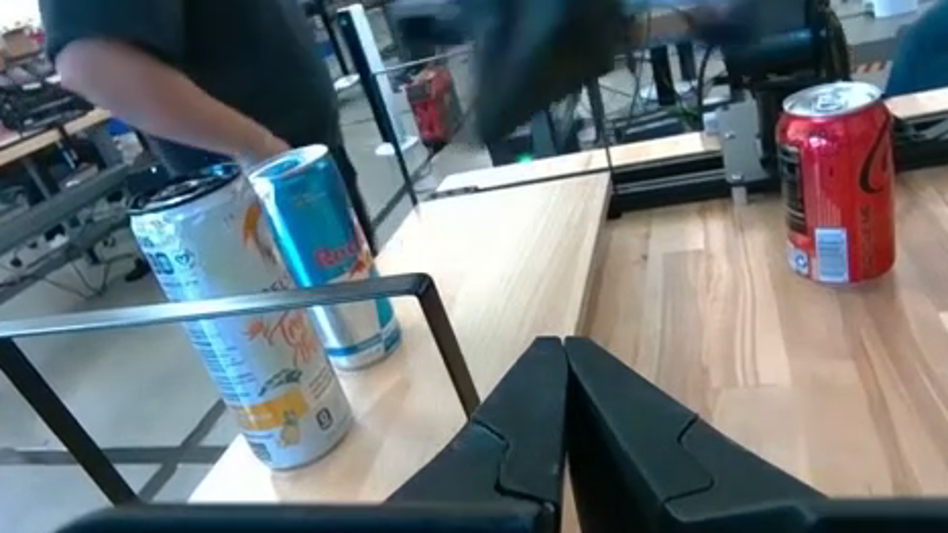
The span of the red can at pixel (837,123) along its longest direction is 13 cm.
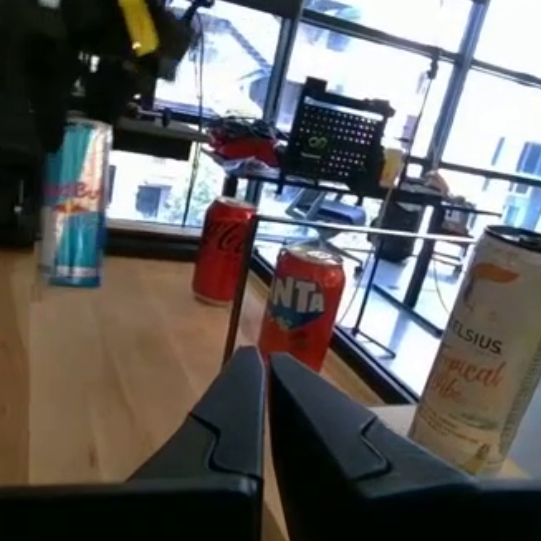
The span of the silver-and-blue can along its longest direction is 13 cm.
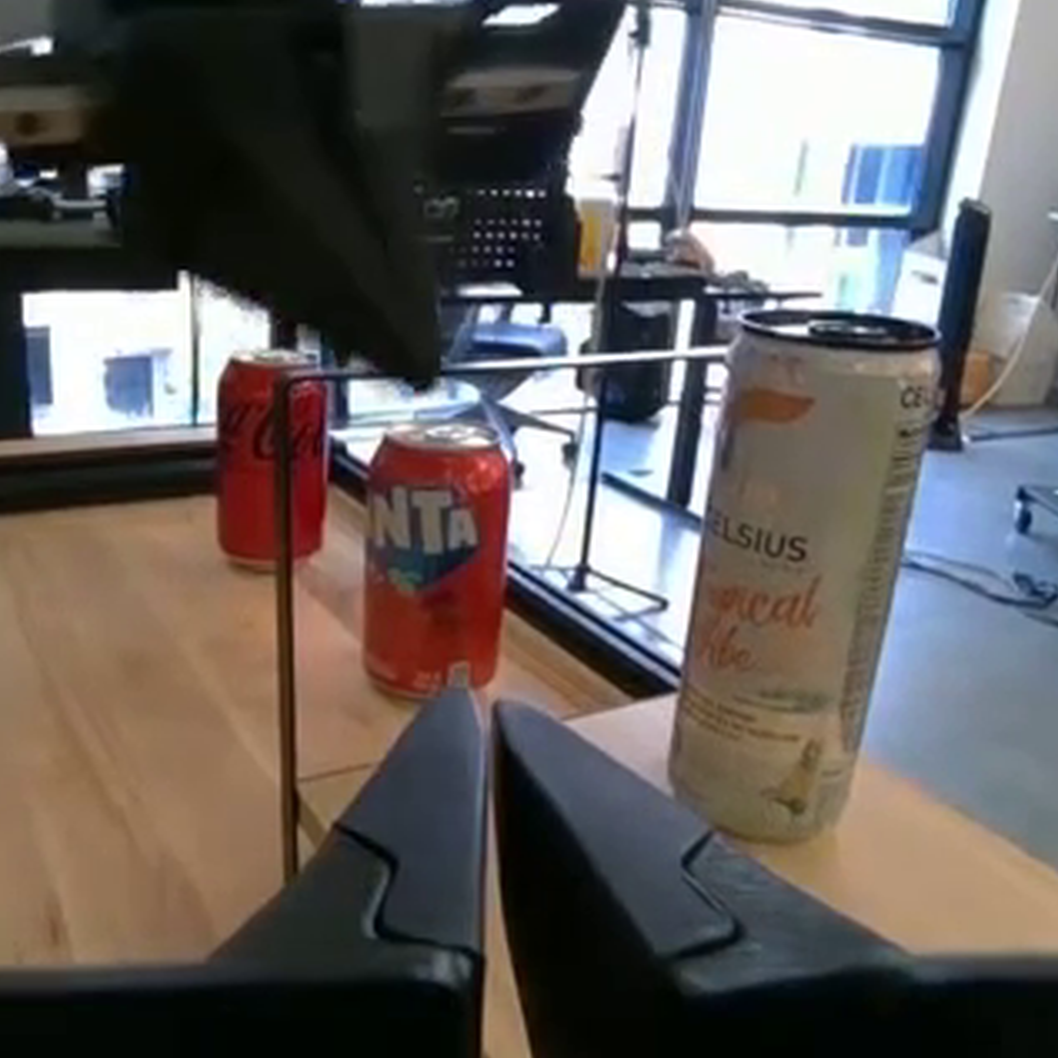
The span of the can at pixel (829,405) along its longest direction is 16 cm.
